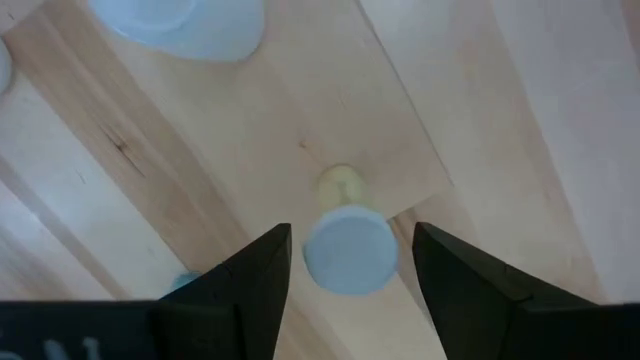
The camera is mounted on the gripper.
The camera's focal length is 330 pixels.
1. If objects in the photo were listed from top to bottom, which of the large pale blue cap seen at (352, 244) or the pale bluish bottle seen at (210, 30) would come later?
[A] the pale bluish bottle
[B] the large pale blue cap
B
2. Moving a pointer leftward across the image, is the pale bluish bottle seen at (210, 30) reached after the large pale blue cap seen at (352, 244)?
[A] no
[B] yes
B
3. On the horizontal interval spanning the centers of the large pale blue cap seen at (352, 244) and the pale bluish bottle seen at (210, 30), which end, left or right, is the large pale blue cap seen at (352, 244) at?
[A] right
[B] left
A
